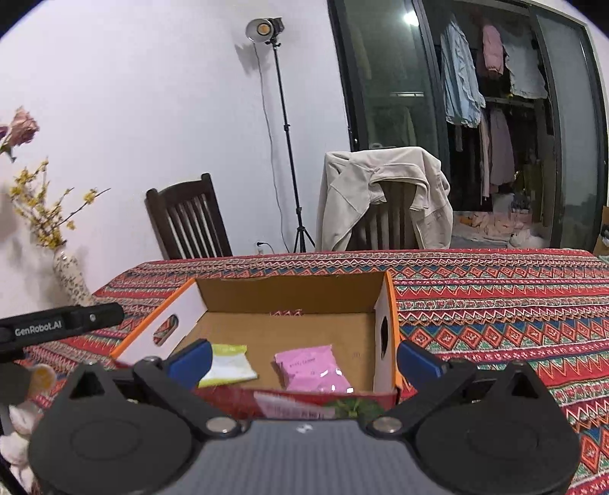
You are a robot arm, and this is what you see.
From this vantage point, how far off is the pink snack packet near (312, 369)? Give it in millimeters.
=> About 305 millimeters from the camera.
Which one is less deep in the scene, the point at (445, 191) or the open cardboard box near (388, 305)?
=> The open cardboard box near (388, 305) is the nearer one.
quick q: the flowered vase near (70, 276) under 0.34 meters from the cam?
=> no
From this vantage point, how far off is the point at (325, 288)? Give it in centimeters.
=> Close to 42.9 centimeters.
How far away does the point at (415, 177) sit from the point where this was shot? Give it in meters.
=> Its depth is about 1.018 meters.
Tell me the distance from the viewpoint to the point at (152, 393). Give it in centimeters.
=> It's roughly 6.8 centimeters from the lens.
